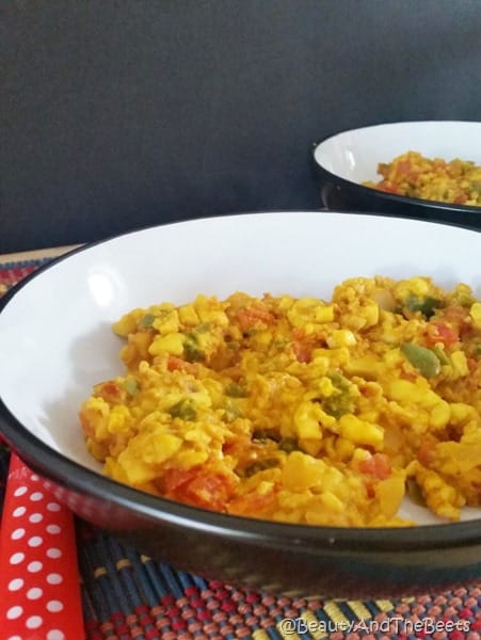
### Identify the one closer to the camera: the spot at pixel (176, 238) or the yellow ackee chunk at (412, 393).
yellow ackee chunk at (412, 393)

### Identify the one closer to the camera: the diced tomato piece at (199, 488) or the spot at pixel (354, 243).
diced tomato piece at (199, 488)

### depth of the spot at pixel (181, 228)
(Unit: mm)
510

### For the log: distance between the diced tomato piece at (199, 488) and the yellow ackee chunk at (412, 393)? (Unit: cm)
9.5

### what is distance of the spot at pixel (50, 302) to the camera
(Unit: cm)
45.3

